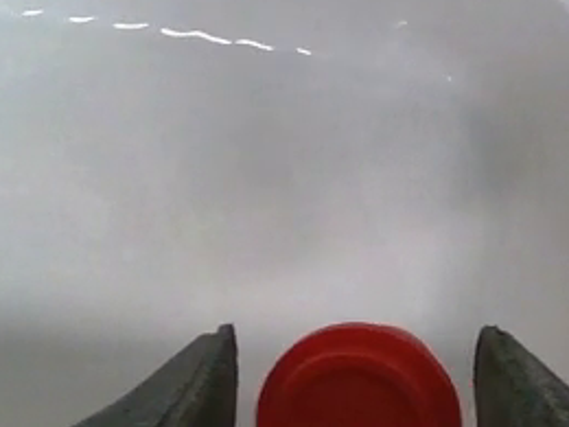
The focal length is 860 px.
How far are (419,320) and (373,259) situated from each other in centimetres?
2.2

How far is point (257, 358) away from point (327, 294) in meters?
0.03

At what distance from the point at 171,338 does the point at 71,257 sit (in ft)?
0.12

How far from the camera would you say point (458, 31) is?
23.8 centimetres

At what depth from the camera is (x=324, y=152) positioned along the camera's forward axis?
25.8 centimetres

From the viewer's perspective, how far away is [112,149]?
0.26m

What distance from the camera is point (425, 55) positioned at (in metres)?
0.25

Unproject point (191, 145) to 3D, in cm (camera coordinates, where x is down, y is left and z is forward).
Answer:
(-2.0, 2.7, 25.9)

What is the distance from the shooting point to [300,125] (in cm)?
25.9

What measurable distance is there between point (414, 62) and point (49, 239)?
0.390ft

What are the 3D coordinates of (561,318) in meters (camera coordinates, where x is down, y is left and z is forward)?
(0.026, -0.069, 0.208)

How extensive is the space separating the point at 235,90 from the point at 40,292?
3.21 inches

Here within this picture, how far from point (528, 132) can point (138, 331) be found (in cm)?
12.6

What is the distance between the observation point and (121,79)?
0.26 meters

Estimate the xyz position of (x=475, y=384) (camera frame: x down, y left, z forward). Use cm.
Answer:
(2.9, -3.3, 14.3)

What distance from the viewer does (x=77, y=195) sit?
25.8 cm

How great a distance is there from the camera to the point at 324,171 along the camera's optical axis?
25.7 cm

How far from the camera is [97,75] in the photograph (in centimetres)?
26.3

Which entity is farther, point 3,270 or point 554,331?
point 3,270
